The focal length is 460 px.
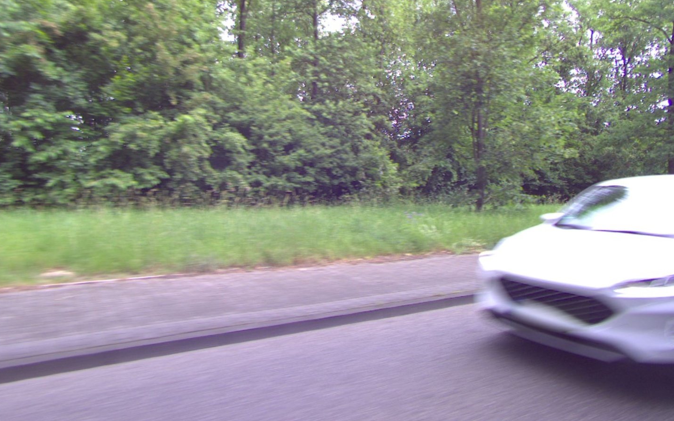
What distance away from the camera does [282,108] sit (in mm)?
15767

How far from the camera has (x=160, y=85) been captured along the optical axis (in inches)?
571

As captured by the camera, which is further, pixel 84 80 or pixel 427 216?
pixel 84 80

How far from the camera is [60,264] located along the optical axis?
7369 mm

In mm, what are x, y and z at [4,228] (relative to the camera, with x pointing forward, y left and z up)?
(8898, 6695, -366)

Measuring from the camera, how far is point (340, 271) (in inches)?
295

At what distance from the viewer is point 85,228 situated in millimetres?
8604

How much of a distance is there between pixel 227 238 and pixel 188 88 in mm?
8231

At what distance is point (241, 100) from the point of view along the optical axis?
51.7ft

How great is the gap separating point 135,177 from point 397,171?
12945mm

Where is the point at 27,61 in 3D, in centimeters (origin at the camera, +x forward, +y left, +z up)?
(1184, 841, 388)

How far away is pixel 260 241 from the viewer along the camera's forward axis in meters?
8.30

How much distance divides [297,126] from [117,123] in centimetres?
694

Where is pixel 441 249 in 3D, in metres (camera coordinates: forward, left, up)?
(10.10, -2.22, -0.79)

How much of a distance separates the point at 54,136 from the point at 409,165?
48.4 feet

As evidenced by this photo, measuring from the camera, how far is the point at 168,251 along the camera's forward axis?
25.6ft

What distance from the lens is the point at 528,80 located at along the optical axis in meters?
15.9

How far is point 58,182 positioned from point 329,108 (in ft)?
35.9

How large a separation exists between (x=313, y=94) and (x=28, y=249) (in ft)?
53.3

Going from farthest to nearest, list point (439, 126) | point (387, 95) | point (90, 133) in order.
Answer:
point (387, 95), point (439, 126), point (90, 133)

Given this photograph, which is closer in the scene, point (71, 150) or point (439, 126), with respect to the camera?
point (71, 150)

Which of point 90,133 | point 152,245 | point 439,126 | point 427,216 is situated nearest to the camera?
point 152,245

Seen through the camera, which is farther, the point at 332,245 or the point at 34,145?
the point at 34,145
